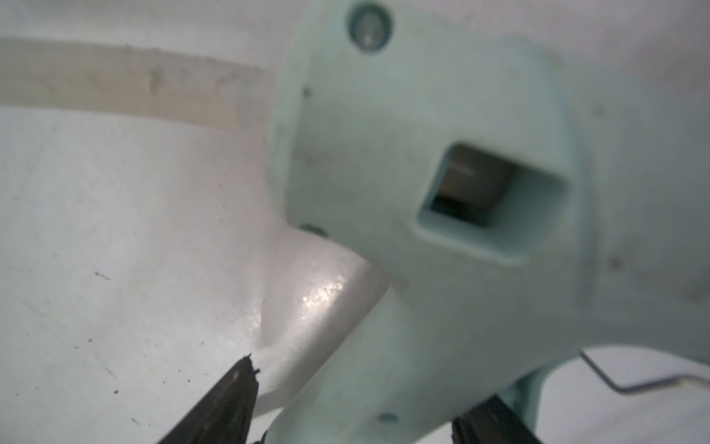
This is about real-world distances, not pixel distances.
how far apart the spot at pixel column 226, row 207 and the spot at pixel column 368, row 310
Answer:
57 millimeters
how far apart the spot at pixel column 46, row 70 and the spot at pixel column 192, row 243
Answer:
54 millimeters
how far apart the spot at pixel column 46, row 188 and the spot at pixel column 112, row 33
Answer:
52 millimeters
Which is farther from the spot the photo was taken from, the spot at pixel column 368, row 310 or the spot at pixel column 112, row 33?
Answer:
the spot at pixel column 368, row 310
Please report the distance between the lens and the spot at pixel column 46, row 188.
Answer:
79 millimeters
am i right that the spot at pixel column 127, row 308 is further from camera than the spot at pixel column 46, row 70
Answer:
yep
